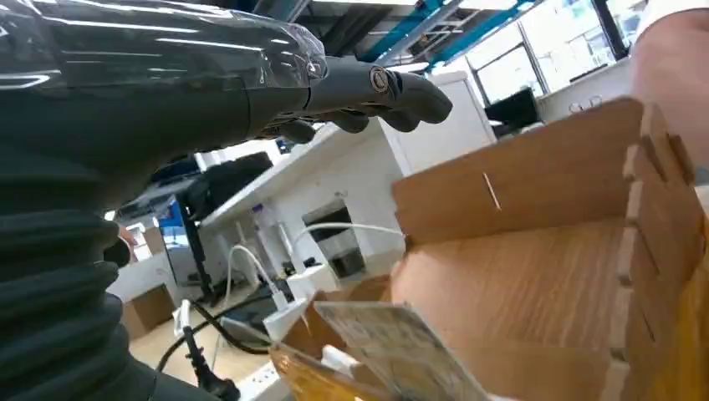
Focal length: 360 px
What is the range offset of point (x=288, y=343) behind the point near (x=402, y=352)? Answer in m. 0.139 metres
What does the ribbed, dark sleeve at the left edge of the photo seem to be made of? It seems to be made of a flexible rubber or plastic.
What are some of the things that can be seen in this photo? A dark robotic hand, a brown wood-look box, white and black cables, white desks or cabinets, and windows are in view.
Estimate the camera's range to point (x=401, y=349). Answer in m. 0.109 metres
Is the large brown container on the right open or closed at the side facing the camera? It is open, so its inside can be seen.
